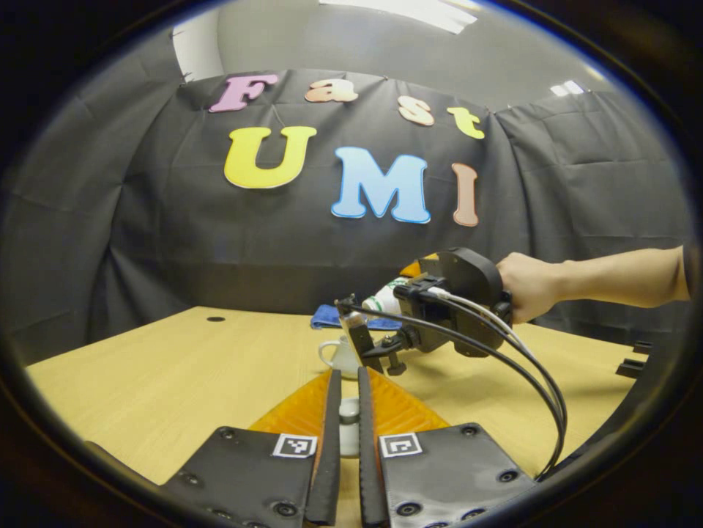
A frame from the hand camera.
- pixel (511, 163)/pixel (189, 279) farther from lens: pixel (511, 163)
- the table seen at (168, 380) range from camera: 23.3 cm
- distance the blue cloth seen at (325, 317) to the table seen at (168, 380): 49.2 cm
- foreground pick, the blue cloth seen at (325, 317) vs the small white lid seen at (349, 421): the small white lid
